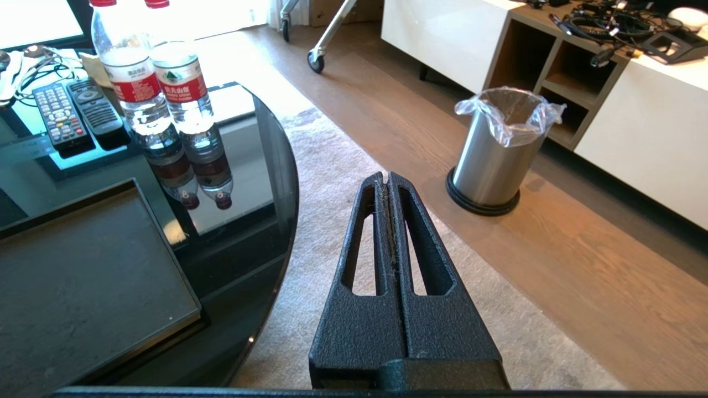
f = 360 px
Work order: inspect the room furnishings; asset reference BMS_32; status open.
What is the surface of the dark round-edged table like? It is smooth and glossy, with clear reflections visible in it.
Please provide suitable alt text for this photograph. A black gripper extends over a pale rug between a glossy dark table and a lined metal waste bin on a wooden floor.
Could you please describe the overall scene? The photograph shows an indoor room viewed from behind a black two-fingered gripper. On the left, a glossy dark table holds a tray, two bottles with red and white labels, and remote controls. On the right, a metal bin with a clear plastic liner stands on a wooden floor near a white cabinet with cables on top.
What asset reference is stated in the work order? BMS_32
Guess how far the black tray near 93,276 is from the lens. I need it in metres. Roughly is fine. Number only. 0.40
